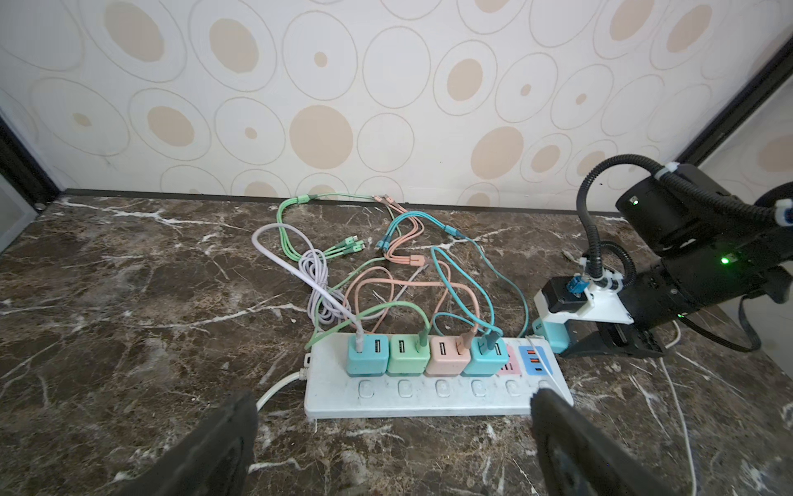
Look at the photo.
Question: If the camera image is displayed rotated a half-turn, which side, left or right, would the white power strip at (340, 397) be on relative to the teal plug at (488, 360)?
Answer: Right.

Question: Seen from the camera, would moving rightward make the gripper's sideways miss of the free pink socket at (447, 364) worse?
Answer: No.

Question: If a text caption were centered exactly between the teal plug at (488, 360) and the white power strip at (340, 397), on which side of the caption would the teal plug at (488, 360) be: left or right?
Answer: Right.

